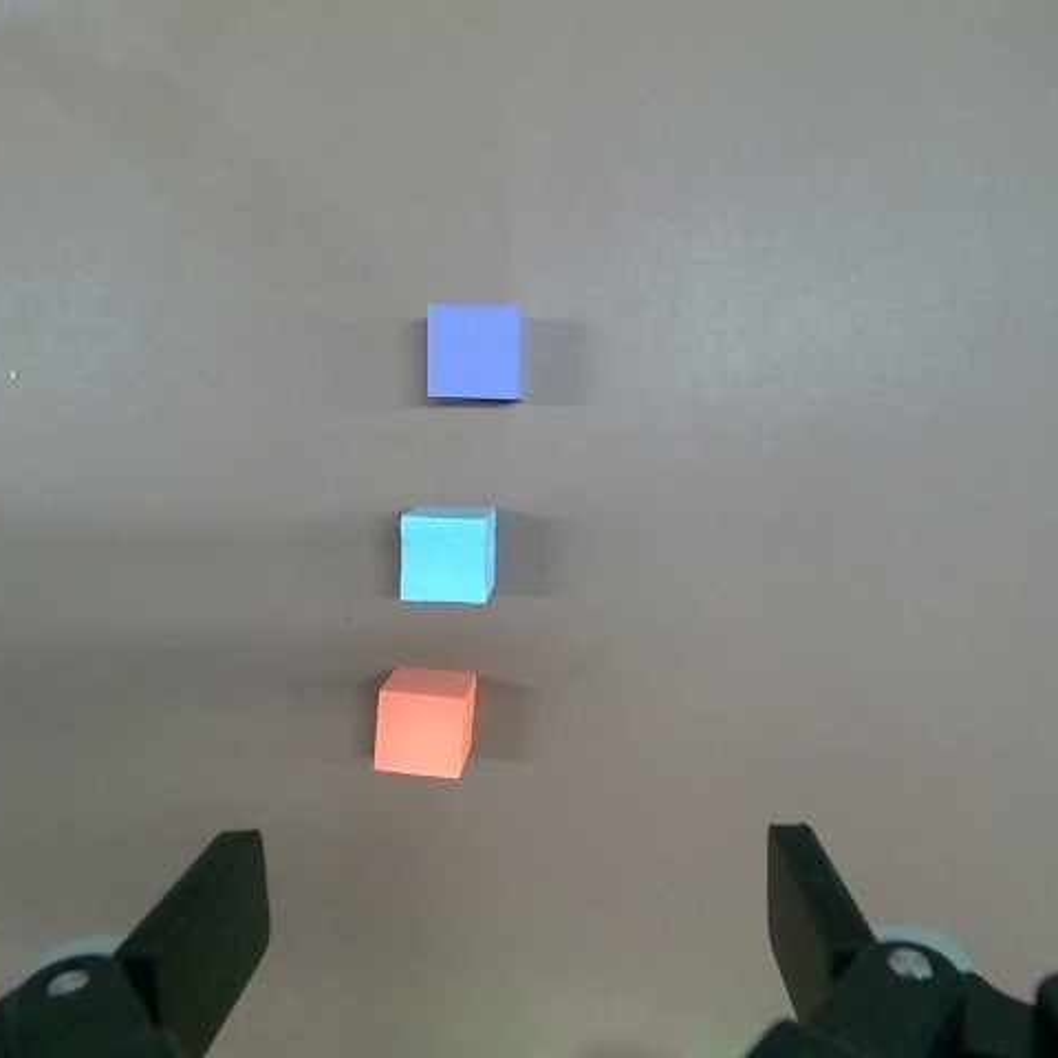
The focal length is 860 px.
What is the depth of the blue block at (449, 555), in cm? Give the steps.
Real size ≈ 6.2 cm
Endpoints: (402, 555), (494, 555)
Apparent size = 494 − 402 = 92 px
Depth = focal length × real size / apparent size = 860 × 6.2 / 92 = 58.0 cm
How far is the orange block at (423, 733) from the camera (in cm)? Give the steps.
Real size ≈ 7.6 cm
Endpoints: (419, 775), (430, 670)
Apparent size = √((430 − 419)² + (775 − 670)²) = 106 px
Depth = focal length × real size / apparent size = 860 × 7.6 / 106 = 61.7 cm
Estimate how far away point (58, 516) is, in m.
0.641
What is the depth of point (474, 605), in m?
0.646
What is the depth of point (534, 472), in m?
0.628
